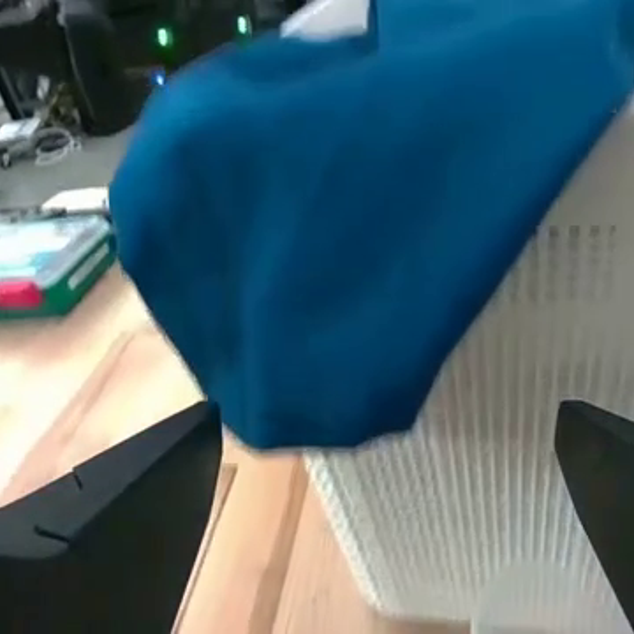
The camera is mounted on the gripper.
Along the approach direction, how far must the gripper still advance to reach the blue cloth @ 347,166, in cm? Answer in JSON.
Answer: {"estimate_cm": 1.1}
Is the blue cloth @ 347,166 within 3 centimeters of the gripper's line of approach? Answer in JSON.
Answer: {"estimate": false}
